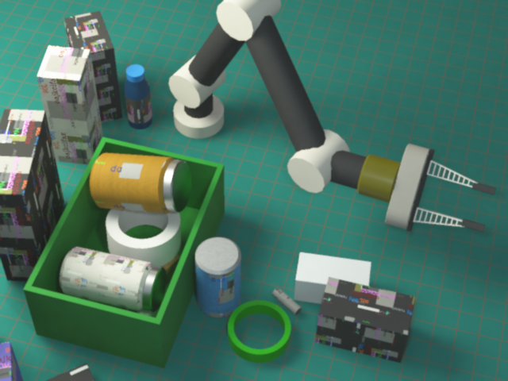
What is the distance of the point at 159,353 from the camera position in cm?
140.5

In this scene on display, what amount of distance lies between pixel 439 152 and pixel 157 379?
63.8cm

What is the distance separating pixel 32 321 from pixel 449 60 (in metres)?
0.917

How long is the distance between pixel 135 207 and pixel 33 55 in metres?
0.531

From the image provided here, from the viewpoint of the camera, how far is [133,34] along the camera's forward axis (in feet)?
6.204

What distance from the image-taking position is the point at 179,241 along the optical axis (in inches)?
59.66

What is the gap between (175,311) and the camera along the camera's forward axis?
1424mm

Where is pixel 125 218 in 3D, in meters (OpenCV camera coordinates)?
(-0.199, 0.043, 1.527)

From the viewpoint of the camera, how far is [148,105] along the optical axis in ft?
5.577

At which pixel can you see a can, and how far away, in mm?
[218, 276], 1402 mm

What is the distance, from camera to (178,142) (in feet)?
5.629

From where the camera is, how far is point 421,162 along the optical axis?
1.431 m

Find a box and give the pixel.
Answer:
(101,58)

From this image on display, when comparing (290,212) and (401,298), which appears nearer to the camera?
(401,298)

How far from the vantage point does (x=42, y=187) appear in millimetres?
1468

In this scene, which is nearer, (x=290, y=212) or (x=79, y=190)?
(x=79, y=190)

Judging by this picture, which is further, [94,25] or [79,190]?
[94,25]

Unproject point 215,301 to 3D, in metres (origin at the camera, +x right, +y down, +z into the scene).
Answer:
(-0.056, 0.162, 1.451)

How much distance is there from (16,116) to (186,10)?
0.583 meters
